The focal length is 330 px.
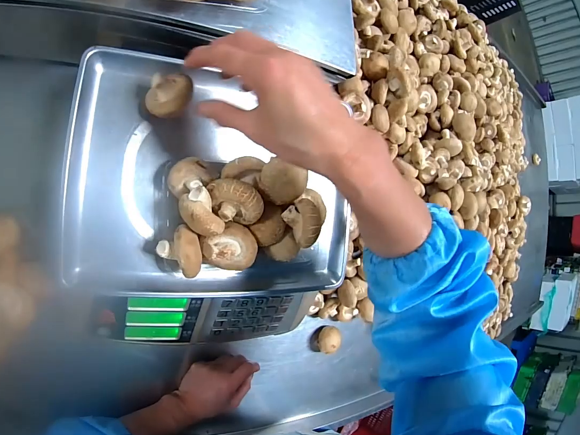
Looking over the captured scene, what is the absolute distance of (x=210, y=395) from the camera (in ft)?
1.256

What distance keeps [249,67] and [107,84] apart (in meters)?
0.157

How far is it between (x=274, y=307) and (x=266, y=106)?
29.4 centimetres

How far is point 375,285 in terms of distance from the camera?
0.889 feet

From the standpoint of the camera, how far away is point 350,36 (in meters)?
0.353

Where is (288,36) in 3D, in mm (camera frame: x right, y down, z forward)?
(5, -189, 311)

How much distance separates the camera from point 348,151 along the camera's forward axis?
221mm

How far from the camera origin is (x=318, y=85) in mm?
217

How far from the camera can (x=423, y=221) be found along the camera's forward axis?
25.7 centimetres

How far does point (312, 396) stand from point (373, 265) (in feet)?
1.446

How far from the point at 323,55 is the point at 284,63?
0.157m

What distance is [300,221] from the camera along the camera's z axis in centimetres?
32.4

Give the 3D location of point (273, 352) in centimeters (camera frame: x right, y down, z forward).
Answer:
(-1.9, 22.4, 51.3)

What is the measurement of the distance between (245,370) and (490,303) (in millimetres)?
328

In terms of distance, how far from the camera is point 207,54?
222 millimetres

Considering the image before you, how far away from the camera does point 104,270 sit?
0.287 meters

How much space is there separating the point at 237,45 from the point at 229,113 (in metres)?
0.053

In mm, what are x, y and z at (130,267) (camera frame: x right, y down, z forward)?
(-155, 53, 296)
